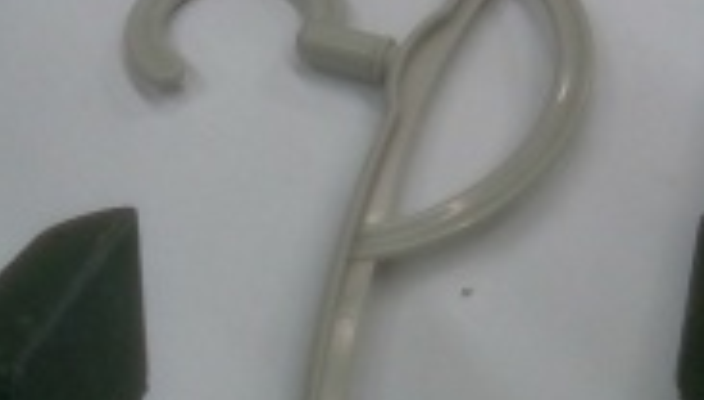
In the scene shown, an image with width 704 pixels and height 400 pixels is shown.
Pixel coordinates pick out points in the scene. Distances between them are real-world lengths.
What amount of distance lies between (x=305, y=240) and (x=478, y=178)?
0.159 ft

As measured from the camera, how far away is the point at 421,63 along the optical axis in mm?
236

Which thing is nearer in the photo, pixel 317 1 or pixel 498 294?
pixel 498 294

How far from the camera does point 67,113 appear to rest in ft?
0.774

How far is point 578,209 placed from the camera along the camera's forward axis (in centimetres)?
21.4

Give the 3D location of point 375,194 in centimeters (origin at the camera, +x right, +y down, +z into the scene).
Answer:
(0.6, -0.1, 21.3)

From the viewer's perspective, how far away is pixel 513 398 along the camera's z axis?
189mm

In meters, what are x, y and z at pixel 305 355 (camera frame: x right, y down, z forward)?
(-0.011, 0.036, 0.195)

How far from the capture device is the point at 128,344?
0.093 metres

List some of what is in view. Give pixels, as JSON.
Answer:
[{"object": "flat hanger", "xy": [428, 186]}]

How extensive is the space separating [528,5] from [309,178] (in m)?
0.089

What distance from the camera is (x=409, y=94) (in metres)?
0.230

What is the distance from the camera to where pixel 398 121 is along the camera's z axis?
0.224 meters

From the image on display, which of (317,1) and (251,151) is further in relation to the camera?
(317,1)

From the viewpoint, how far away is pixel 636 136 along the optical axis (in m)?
0.226

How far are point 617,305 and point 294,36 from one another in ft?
0.393

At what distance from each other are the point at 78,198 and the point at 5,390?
0.531 feet

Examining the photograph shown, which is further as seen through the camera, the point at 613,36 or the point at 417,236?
the point at 613,36
